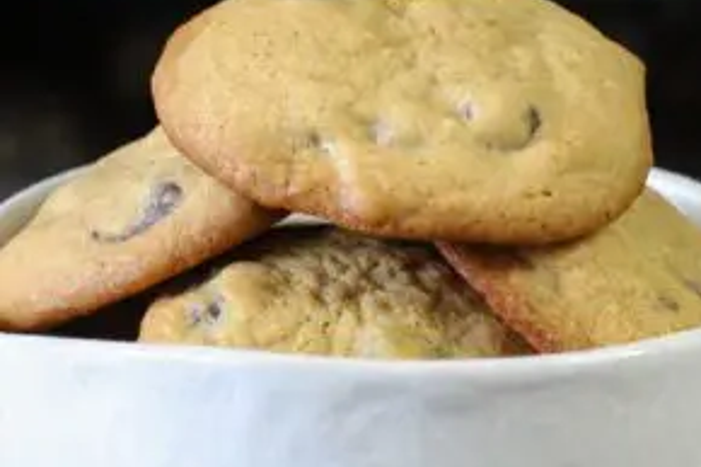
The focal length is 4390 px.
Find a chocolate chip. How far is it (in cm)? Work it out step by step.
Pixel: (148, 214)
Edge pixels: (105, 243), (182, 189)
Apparent span = √((182 − 105)² + (243 − 189)²) = 94 px
Actual span ≈ 1.3 cm
Distance = focal length × actual span ÷ apparent span = 4390 × 1.3 ÷ 94 = 60.7 cm
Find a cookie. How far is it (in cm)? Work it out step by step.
Pixel: (409, 107)
Edge pixels: (153, 78), (646, 136)
Apparent span = √((646 − 153)² + (136 − 78)²) = 496 px
Actual span ≈ 6.9 cm
Distance = focal length × actual span ÷ apparent span = 4390 × 6.9 ÷ 496 = 61.1 cm
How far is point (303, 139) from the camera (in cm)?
59.9
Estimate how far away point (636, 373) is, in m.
0.589
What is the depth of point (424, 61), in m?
0.617
